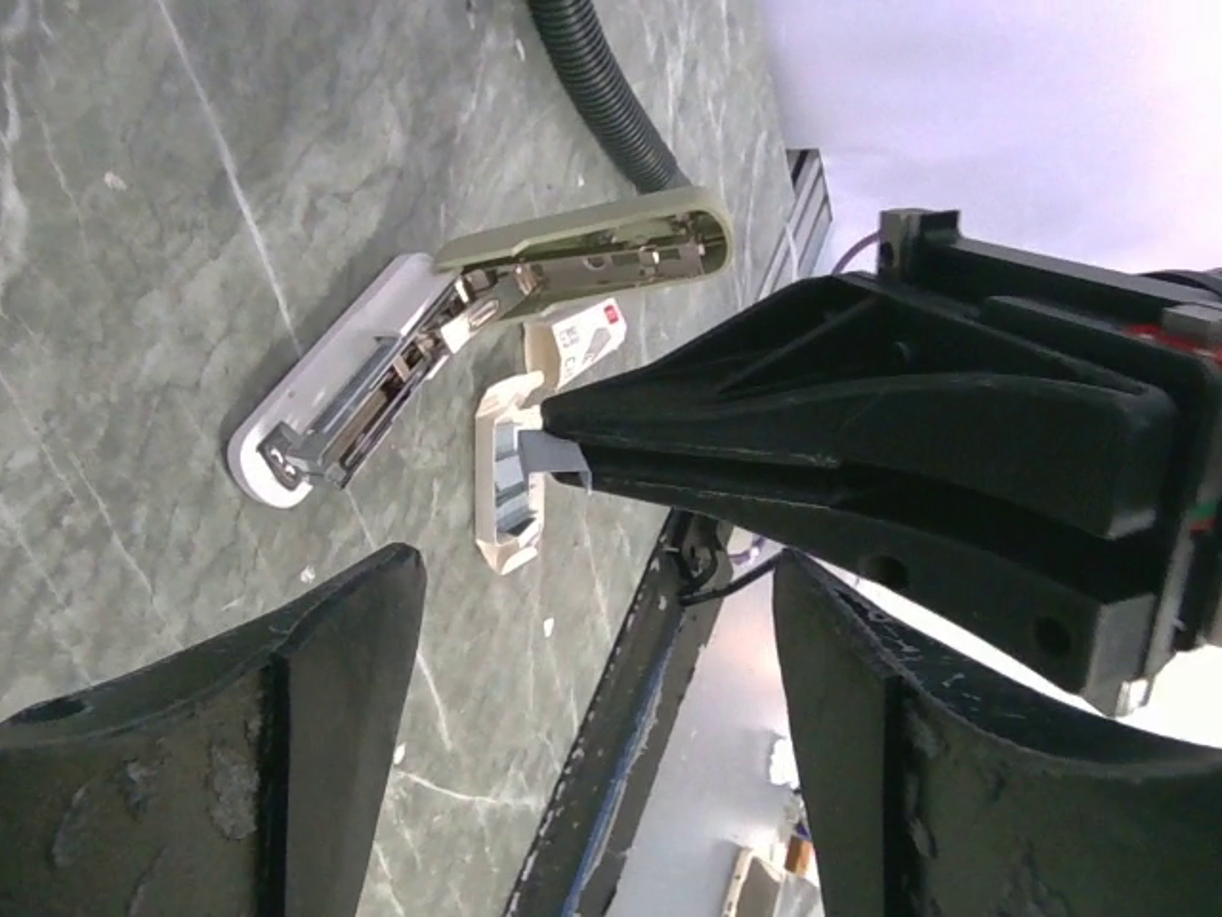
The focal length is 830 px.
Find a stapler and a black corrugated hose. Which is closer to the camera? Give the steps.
Stapler: at (650, 239), depth ≈ 26.9 cm
Black corrugated hose: at (627, 125), depth ≈ 38.4 cm
Comparison: 26.9 < 38.4
Closer: stapler
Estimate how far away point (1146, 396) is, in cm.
12.4
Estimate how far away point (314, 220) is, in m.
0.262
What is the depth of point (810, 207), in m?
0.703
